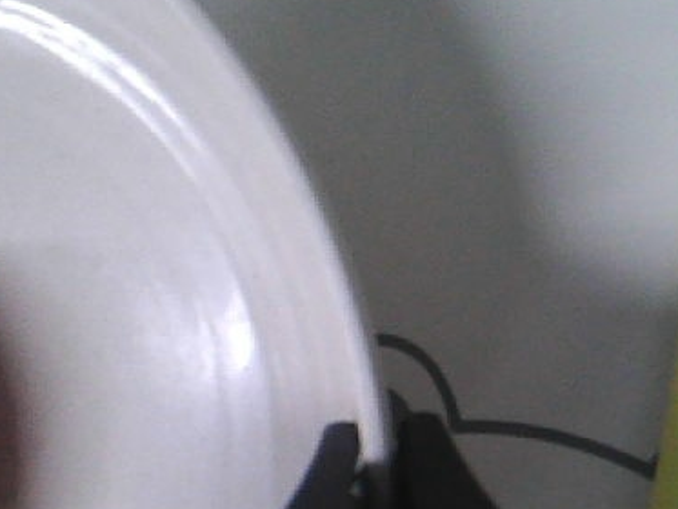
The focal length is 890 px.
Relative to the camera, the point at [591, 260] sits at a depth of 15.7 centimeters.
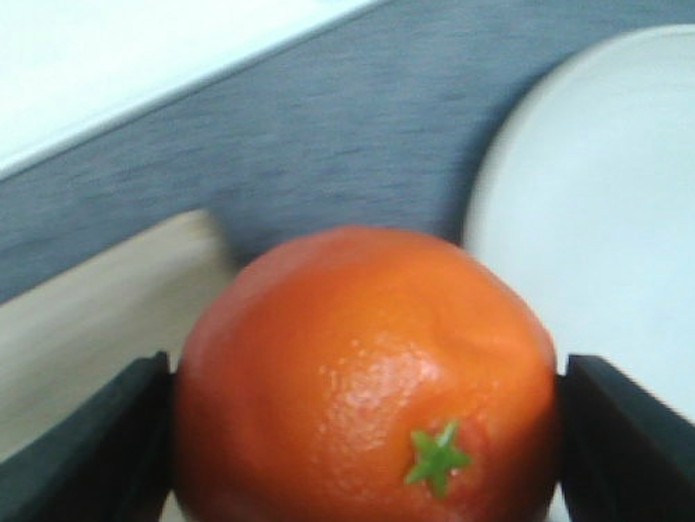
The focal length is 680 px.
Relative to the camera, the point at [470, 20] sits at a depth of 26.0 centimeters.
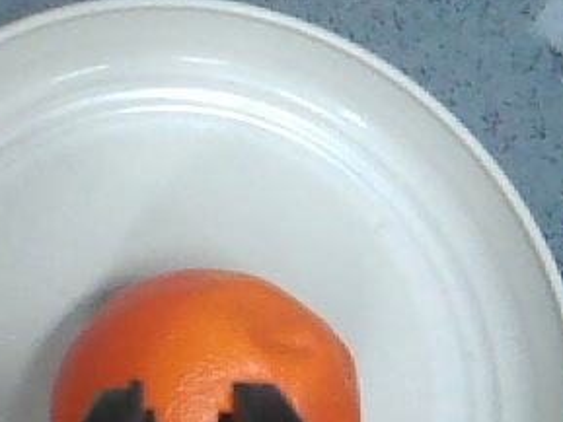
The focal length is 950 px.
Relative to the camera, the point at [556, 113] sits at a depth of 30.9 centimeters.
